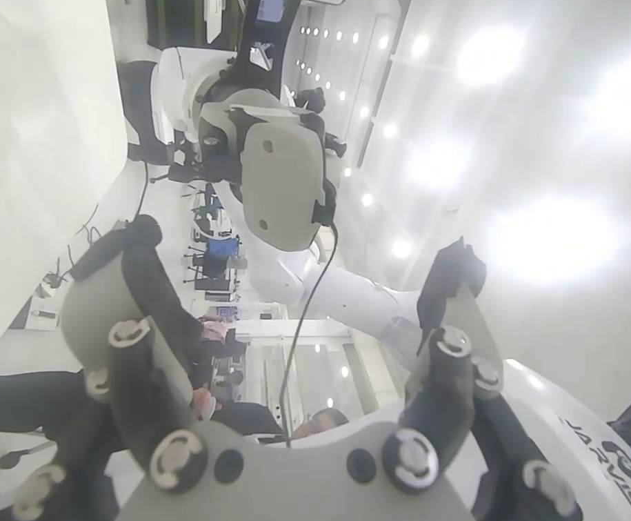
What's the camera's distance to the spot at (596, 268)? Answer in meters. A rough figure will do.
Answer: About 3.6m
What's the camera's distance to the spot at (545, 330)? Answer in meters. A rough figure will do.
Answer: About 4.0m
What's the camera's distance to the spot at (318, 346)? Answer in meters. A rough figure will do.
Answer: About 6.1m
What's the camera's distance to the spot at (152, 40)? Answer in meters. A rough figure will do.
Answer: About 2.7m
What's the camera's distance to the spot at (371, 301)? Answer in meters. A rough figure will do.
Answer: About 0.5m
